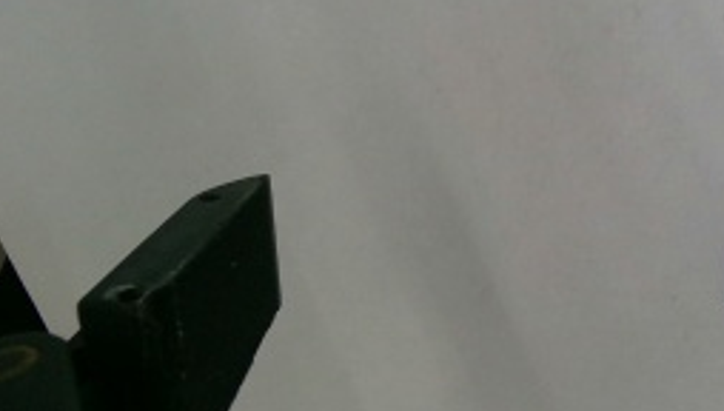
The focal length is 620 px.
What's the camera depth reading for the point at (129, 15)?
That's 0.204 metres.

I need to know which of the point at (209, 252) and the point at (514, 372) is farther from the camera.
the point at (514, 372)

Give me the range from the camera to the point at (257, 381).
Roughly 0.202 metres from the viewpoint.

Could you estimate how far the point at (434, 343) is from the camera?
About 0.196 metres.

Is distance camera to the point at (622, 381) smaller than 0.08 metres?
no

